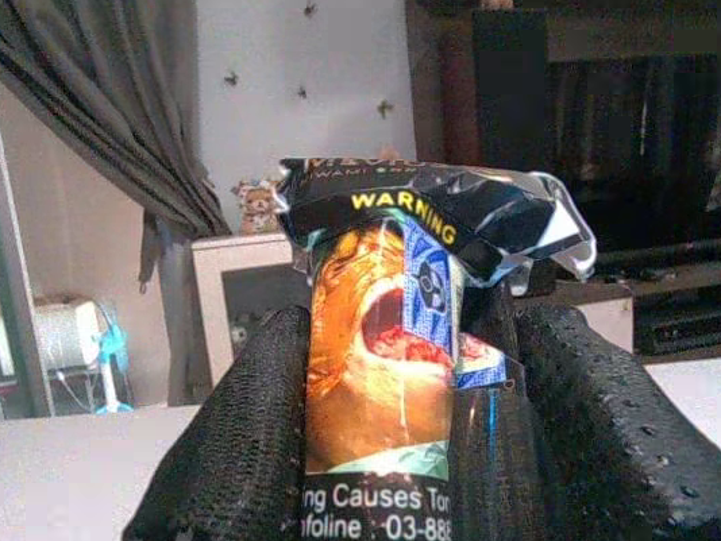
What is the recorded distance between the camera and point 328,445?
7.1 centimetres

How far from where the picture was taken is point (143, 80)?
4.074ft

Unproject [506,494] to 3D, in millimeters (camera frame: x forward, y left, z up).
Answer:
(71, -19, -30)

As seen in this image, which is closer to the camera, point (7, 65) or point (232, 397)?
point (232, 397)

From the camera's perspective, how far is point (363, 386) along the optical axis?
0.243ft

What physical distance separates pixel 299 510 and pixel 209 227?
1328 mm

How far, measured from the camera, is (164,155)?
4.214 ft

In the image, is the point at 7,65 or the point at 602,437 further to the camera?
the point at 7,65

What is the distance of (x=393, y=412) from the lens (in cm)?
7.3

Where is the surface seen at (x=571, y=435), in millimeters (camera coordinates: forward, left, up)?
(71, -28, -22)

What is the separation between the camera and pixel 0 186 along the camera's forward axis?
1.269 metres

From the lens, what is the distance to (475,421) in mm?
77

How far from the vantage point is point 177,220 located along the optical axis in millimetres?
1314

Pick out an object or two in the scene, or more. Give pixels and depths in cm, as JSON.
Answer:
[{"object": "crumpled cigarette pack", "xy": [405, 331], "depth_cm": 7.9}]

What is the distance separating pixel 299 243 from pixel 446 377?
0.111 ft

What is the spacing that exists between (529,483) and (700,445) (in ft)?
0.072
